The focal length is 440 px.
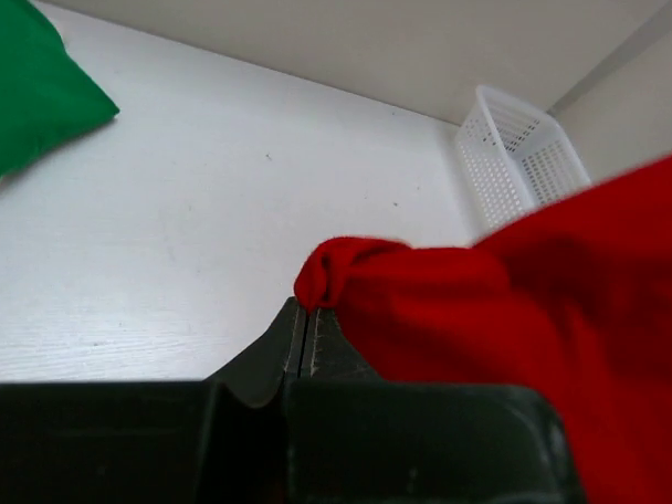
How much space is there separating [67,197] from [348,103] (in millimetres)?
454

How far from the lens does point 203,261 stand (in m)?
0.441

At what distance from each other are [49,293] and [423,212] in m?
0.503

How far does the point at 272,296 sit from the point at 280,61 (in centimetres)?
38.4

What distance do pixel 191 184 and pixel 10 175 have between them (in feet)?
0.538

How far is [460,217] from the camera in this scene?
723 millimetres

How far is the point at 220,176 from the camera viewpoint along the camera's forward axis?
50.2 cm

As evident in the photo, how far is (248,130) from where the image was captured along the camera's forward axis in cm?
55.9

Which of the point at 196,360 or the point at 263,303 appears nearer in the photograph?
the point at 196,360

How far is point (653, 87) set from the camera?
2.550 ft

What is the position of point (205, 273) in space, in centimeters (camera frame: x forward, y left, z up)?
(43.6, 13.3, -2.2)

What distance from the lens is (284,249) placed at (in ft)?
1.648

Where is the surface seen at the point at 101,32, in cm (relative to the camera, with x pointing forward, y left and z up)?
(50.7, 27.8, 26.0)

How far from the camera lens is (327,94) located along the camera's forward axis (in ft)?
2.257

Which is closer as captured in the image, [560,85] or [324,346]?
[324,346]

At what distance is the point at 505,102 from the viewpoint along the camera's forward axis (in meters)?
0.816

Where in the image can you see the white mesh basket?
[523,146]

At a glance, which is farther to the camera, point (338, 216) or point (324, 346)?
point (338, 216)
